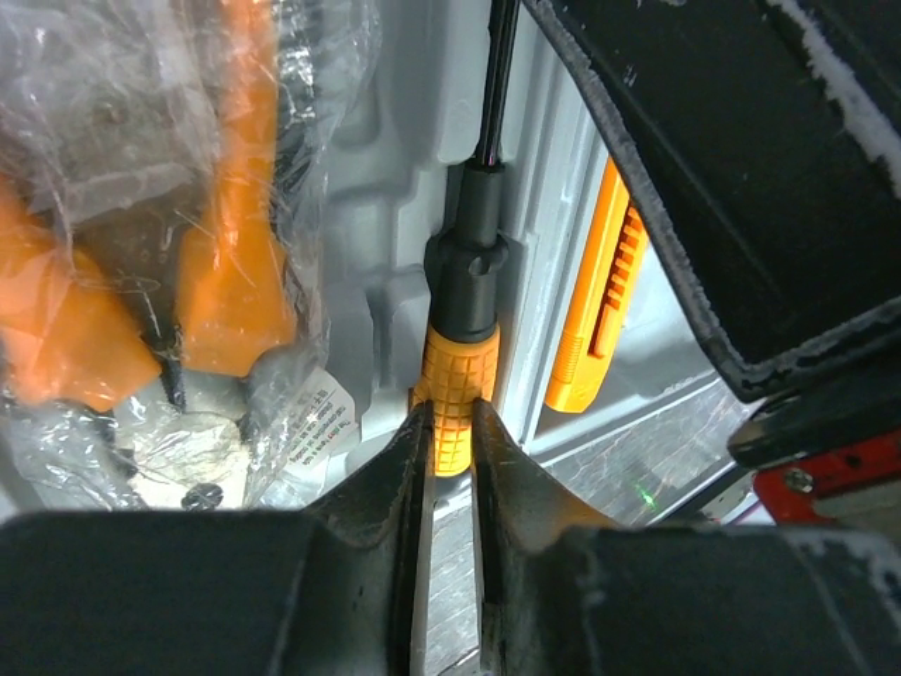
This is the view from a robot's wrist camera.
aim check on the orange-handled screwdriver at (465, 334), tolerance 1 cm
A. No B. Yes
A
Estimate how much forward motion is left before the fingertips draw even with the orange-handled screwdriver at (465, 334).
0.007 m.
